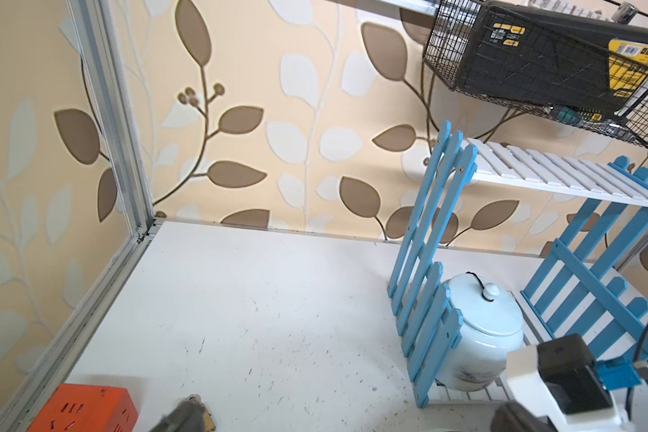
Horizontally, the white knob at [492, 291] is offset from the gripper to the right.
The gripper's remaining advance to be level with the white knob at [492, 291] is 24.6 cm.
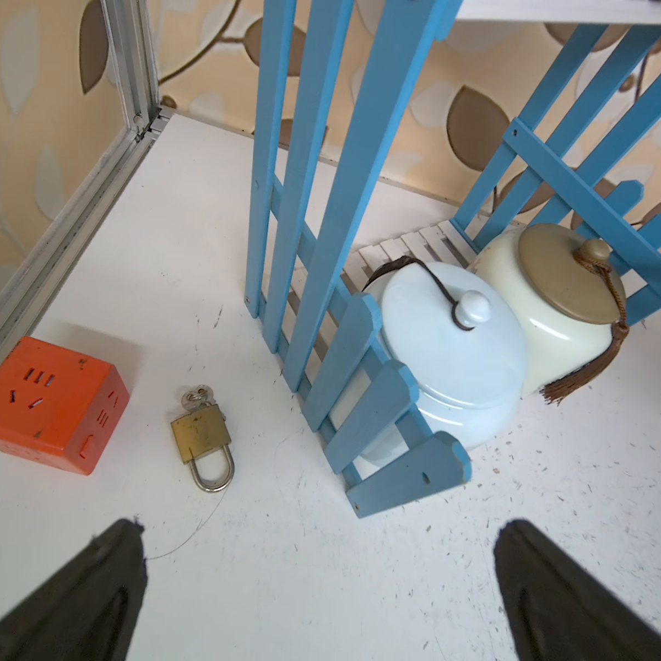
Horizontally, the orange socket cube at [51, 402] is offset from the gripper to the left.
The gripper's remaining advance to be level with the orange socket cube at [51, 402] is 11.5 cm.
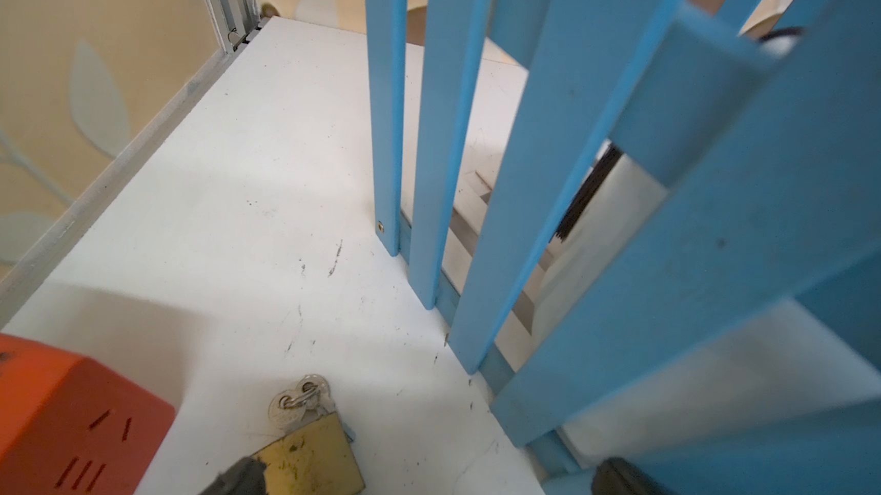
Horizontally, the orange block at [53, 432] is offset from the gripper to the left.
